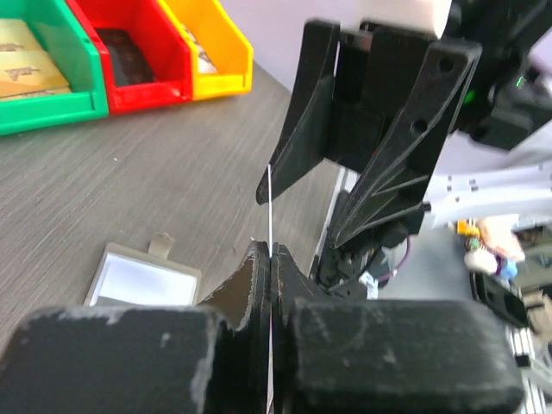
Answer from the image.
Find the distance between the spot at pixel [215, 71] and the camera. Approximately 56.1cm.
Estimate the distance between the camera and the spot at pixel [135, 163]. The spot at pixel [135, 163] sits about 40.4cm away.
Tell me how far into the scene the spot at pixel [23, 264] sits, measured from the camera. The depth is 29.4cm.
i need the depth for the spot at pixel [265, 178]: Estimated at 21.8cm.
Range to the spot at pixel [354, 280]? About 51.4cm.
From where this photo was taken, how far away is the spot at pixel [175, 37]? I'd estimate 43.3cm.
